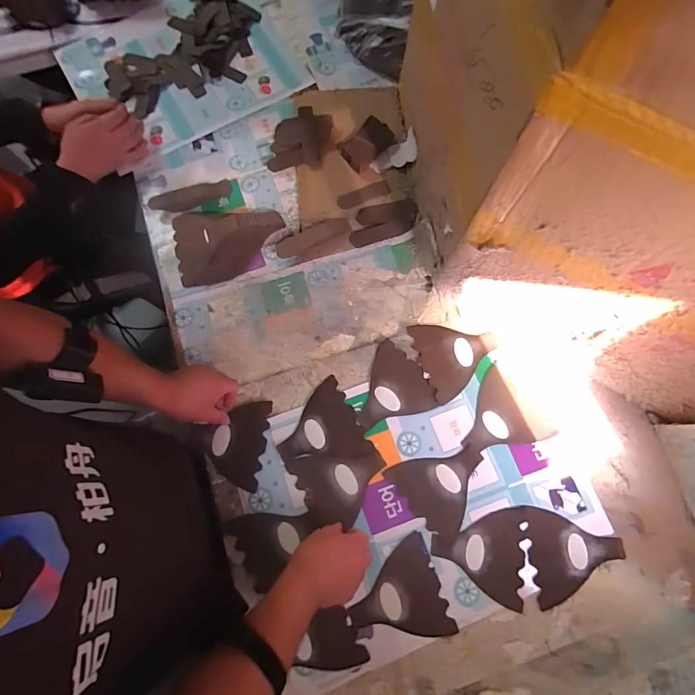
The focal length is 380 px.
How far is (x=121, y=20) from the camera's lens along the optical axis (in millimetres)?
879

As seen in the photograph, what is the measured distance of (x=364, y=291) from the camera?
0.693m

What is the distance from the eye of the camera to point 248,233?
0.695 m

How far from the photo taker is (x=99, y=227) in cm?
79.6

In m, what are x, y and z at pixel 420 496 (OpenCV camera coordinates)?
(0.115, 0.235, 0.597)

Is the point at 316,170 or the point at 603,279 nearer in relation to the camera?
the point at 603,279

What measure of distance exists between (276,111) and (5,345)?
67.3 cm

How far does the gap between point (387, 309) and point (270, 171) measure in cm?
37.6

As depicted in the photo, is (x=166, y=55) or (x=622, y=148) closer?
(x=622, y=148)

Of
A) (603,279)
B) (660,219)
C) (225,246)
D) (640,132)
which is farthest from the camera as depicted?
(225,246)

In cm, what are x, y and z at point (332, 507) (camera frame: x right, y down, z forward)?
(-2.3, 25.1, 59.5)

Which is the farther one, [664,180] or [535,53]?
[535,53]

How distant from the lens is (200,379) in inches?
22.52

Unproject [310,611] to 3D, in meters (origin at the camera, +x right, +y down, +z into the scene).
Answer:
(-0.043, 0.308, 0.443)

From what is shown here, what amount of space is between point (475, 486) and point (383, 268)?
0.401 metres

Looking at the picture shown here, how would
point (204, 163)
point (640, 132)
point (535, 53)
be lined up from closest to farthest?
1. point (640, 132)
2. point (535, 53)
3. point (204, 163)

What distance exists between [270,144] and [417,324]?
479 mm

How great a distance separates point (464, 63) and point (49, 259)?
0.858m

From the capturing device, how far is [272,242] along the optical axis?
2.373ft

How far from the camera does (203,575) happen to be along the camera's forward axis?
22.02 inches

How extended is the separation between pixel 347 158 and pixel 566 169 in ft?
1.586

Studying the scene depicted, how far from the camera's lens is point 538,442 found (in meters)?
0.607

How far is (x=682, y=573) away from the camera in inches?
22.21
